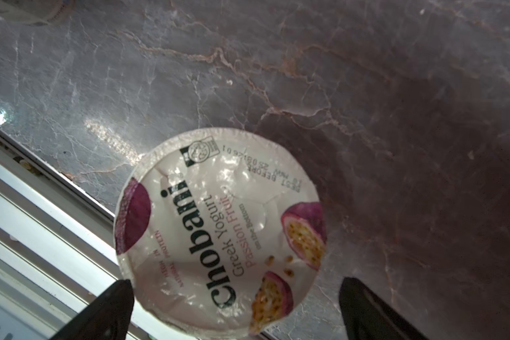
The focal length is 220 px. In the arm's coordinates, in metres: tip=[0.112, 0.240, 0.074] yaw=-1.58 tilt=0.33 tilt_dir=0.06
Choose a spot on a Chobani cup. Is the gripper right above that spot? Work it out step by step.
Chobani cup: pixel (218, 233)
Spot straight below the gripper: (234, 293)
Offset right in the image ≈ -0.006 m
Offset up in the image ≈ 0.026 m
Image right, in the arm's axes = (cos(yaw), sin(yaw)) = (cos(-1.58), sin(-1.58)) = (-0.009, -1.000)
Image up, in the arm's axes = (-sin(yaw), cos(yaw)) = (1.000, -0.009)
Move = offset right * image right + offset up * image up = -0.006 * (-0.009, -1.000) + 0.026 * (1.000, -0.009) = (0.026, 0.006) m
New position = tip + move = (0.112, 0.240) + (0.026, 0.006) = (0.138, 0.246) m
Length of the move = sqrt(0.026^2 + 0.006^2) = 0.027 m
Lined up (within 0.02 m)? 0.027 >= 0.02, so no
